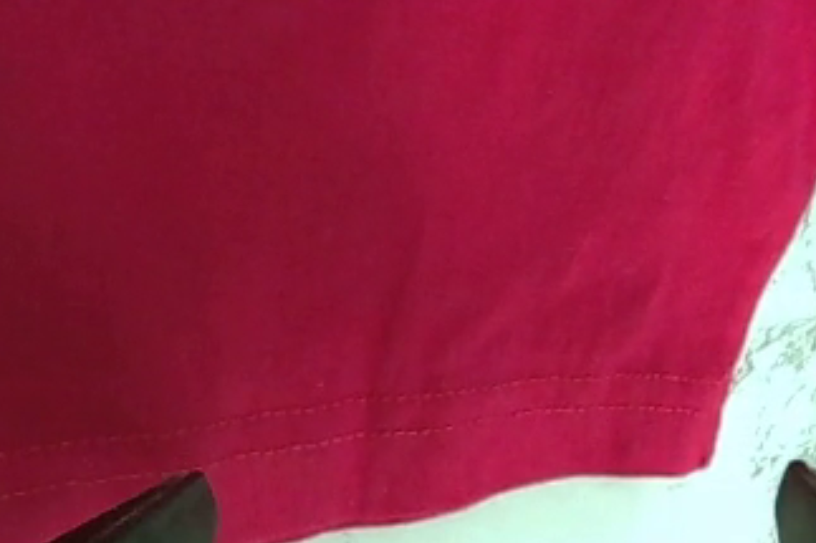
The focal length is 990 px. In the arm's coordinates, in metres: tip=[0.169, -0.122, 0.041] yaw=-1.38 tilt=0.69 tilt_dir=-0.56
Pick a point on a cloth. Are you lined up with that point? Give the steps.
Cloth: at (324, 137)
Spot straight below the gripper: (395, 414)
Offset right in the picture: about -0.011 m
Offset up in the picture: about 0.050 m
Picture right, in the arm's axes = (cos(yaw), sin(yaw)) = (cos(-1.38), sin(-1.38)) = (0.190, -0.982)
Picture up, in the arm's axes = (-sin(yaw), cos(yaw)) = (0.982, 0.190)
Move = offset right * picture right + offset up * picture up = -0.011 * (0.190, -0.982) + 0.050 * (0.982, 0.190) = (0.047, 0.020) m
Goal = tip + move = (0.169, -0.122) + (0.047, 0.020) = (0.216, -0.102) m
Length of the move = sqrt(0.047^2 + 0.020^2) = 0.051 m
Lined up (within 0.02 m)? 0.051 >= 0.02, so no
